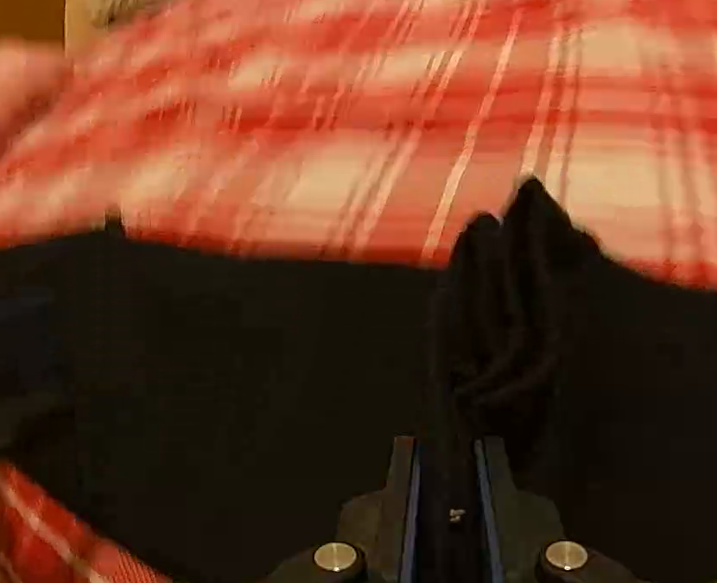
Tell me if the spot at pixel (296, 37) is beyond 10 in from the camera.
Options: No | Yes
Yes
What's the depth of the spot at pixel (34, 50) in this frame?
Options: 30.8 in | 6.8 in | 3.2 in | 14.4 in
30.8 in
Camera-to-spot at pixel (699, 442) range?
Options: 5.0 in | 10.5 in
5.0 in
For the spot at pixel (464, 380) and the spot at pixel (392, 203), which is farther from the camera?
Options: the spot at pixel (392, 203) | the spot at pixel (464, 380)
the spot at pixel (392, 203)
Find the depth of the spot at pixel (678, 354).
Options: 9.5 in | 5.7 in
5.7 in
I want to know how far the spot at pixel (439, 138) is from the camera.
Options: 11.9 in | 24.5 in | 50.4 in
11.9 in
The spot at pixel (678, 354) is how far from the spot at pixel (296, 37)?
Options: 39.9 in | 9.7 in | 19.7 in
19.7 in
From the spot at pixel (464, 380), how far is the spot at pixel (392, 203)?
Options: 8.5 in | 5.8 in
5.8 in
